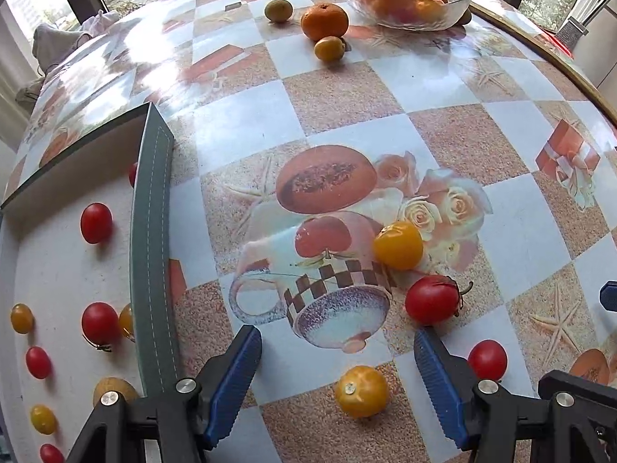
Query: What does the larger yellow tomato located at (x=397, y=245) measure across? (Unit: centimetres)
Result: 2.3 centimetres
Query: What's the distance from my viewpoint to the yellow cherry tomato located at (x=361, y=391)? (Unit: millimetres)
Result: 100 millimetres
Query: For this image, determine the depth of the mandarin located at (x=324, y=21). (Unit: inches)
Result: 6.3 inches
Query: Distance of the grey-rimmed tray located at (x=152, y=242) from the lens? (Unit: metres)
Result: 0.114 metres
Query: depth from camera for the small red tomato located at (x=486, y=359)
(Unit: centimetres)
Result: 10.4 centimetres
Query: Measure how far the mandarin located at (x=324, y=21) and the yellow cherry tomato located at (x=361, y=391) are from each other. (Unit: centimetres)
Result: 24.0 centimetres
